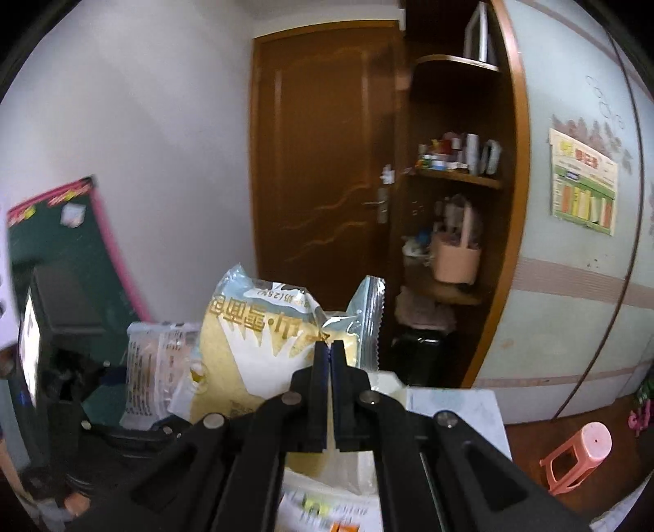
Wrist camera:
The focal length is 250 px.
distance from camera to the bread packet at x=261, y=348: 130mm
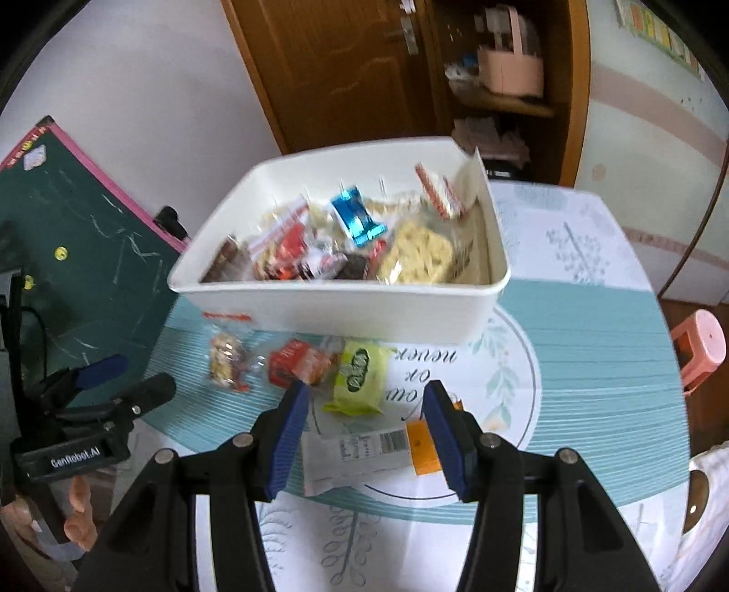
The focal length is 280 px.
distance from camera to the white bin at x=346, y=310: 207mm
